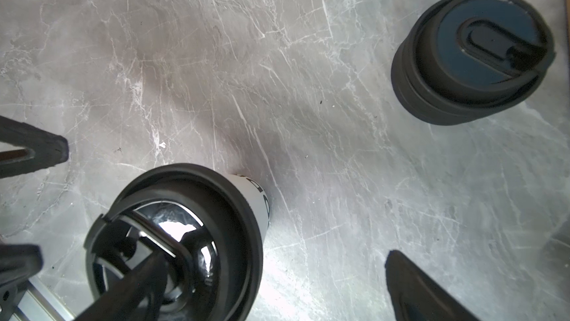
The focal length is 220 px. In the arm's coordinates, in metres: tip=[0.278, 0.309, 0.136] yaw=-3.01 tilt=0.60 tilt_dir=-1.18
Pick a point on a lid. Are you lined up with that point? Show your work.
Lid: pixel (486, 40)
Where the gripper would land, going straight down: (295, 205)
Gap right in the picture ~ 0.134 m
Gap up in the picture ~ 0.114 m
Picture right, in the arm's axes = (cos(yaw), sin(yaw)) = (cos(-3.01), sin(-3.01)) = (-0.991, -0.131)
Picture up, in the arm's axes = (-sin(yaw), cos(yaw)) = (0.131, -0.991)
Move = gap right * picture right + gap up * picture up = 0.134 * (-0.991, -0.131) + 0.114 * (0.131, -0.991) = (-0.118, -0.131) m
Target = tip + move = (0.278, 0.309) + (-0.118, -0.131) = (0.160, 0.178) m
Distance to move = sqrt((-0.118)**2 + (-0.131)**2) = 0.176 m
Lined up (within 0.02 m)? 0.176 >= 0.02, so no
